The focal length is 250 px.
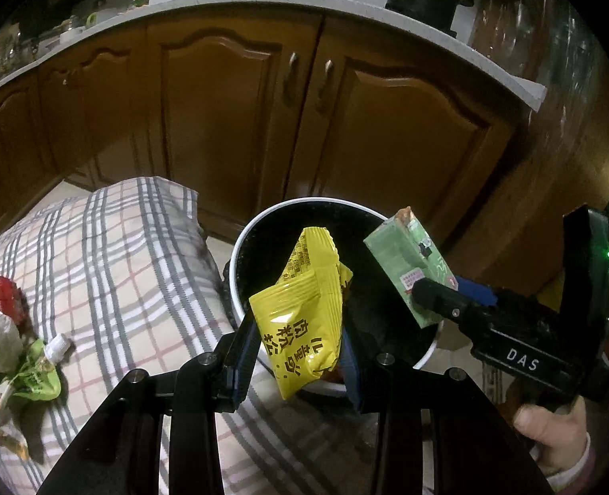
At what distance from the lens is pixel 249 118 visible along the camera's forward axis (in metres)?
0.487

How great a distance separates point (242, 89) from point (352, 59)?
0.785 ft

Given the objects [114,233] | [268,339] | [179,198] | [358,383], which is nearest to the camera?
[358,383]

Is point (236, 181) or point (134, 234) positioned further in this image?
point (236, 181)

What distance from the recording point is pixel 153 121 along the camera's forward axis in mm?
527

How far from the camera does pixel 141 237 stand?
19.8 cm

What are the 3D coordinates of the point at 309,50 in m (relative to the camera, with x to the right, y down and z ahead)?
(0.013, -0.375, 0.356)

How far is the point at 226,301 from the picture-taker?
19.1 cm

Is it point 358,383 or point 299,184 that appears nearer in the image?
point 358,383

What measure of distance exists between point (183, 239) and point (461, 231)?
0.674m

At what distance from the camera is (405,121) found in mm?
419

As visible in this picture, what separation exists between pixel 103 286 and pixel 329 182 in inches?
19.85

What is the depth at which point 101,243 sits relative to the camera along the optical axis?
18.6 centimetres

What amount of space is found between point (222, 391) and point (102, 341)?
0.155m

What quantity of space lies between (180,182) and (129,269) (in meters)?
0.582

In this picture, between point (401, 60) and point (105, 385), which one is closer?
point (105, 385)

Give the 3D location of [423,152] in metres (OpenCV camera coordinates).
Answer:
(0.256, -0.202, 0.453)

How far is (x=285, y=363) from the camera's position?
0.101m

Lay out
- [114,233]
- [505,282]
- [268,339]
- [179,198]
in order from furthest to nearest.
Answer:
[505,282] > [179,198] > [114,233] > [268,339]

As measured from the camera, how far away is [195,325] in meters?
0.162

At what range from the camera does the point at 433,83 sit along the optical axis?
0.344 m

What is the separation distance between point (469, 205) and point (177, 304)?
0.619 m

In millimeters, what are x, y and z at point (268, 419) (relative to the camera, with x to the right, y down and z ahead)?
(-23, 114, 132)
